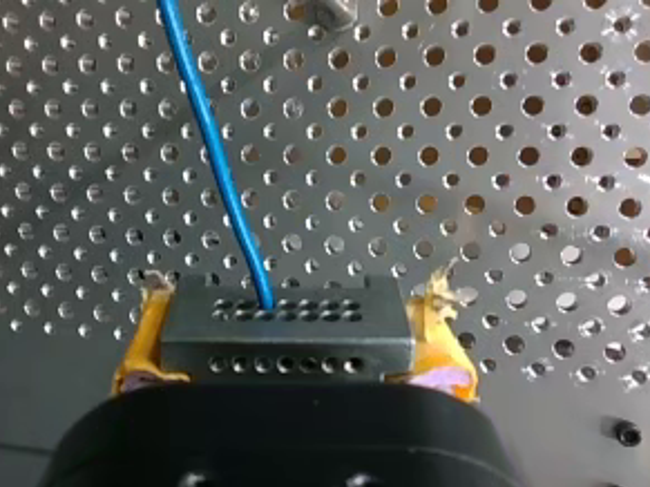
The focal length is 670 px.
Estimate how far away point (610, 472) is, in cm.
29.1
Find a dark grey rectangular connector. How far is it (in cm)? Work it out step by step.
Location: (333, 333)
Opposite edges: (163, 331), (409, 328)
Size in pixels = sqrt((409 - 163)^2 + (331 - 328)^2) = 246 px
True size ≈ 4.2 cm
Distance = focal length * true size / size in pixels = 670 * 4.2 / 246 = 11.4 cm
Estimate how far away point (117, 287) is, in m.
0.336
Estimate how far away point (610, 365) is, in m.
0.283
